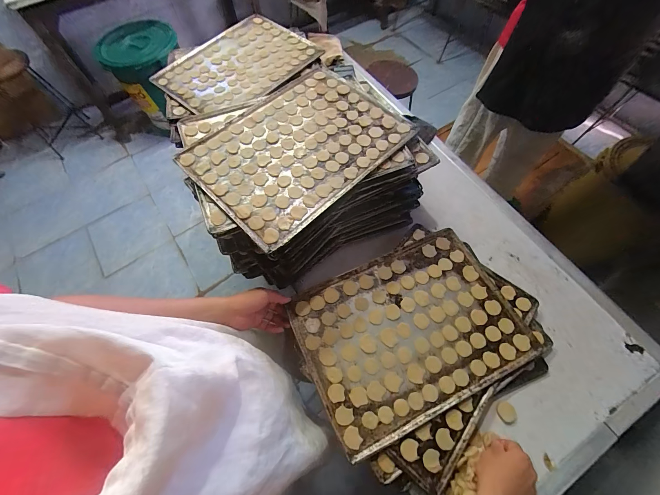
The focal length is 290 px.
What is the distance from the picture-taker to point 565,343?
2.064ft

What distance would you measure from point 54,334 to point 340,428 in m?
0.491

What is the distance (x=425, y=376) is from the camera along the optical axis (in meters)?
0.572

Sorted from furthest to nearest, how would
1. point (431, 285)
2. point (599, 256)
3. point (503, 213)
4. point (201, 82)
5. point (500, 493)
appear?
point (599, 256) > point (201, 82) > point (503, 213) > point (431, 285) > point (500, 493)

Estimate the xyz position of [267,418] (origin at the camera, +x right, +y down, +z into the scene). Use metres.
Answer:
(-0.077, 0.211, 0.352)

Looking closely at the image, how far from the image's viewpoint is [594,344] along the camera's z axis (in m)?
0.625

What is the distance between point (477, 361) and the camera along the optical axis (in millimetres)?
587

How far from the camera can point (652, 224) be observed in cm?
115.8

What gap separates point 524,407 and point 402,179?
0.528 m

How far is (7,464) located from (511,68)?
50.20 inches

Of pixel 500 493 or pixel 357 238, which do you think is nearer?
pixel 500 493

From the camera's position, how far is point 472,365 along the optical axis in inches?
22.89

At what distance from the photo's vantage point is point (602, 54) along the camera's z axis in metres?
0.785

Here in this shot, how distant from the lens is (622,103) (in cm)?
171.0

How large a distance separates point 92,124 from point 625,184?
3.295 meters

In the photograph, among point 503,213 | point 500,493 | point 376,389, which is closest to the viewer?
point 500,493

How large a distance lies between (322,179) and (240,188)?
0.169 metres

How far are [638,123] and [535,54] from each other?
162.7cm

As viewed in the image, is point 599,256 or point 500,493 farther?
point 599,256

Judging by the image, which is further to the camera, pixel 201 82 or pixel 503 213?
pixel 201 82

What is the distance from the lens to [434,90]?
2262 millimetres

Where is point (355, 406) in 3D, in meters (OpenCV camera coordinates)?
(0.049, 0.306, 0.551)

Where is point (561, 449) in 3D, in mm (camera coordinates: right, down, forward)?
(437, 382, 540)
